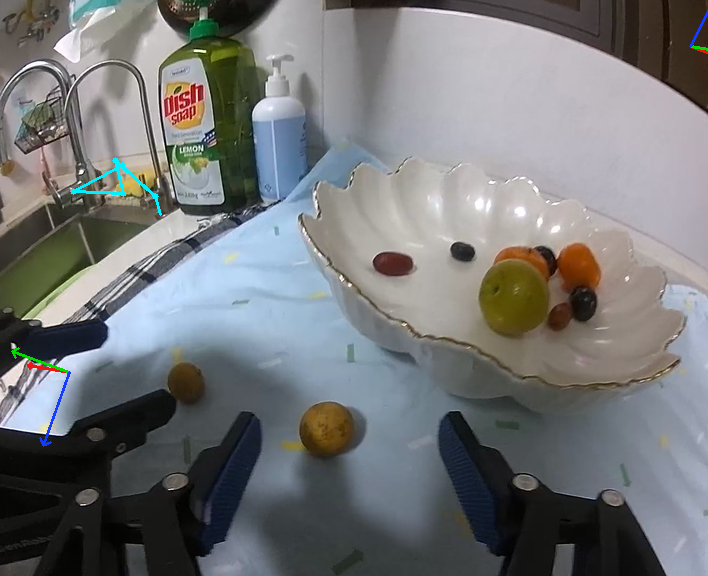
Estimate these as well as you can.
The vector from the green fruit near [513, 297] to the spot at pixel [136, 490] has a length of 24.1 cm.
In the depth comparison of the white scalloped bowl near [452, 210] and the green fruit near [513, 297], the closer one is the green fruit.
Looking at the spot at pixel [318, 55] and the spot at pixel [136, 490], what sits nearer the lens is the spot at pixel [136, 490].
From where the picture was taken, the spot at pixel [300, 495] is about 12.7 cm away.
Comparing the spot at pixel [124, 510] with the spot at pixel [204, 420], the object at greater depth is the spot at pixel [204, 420].
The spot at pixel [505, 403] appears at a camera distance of 16.8 cm.
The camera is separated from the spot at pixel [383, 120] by 34.7 cm.
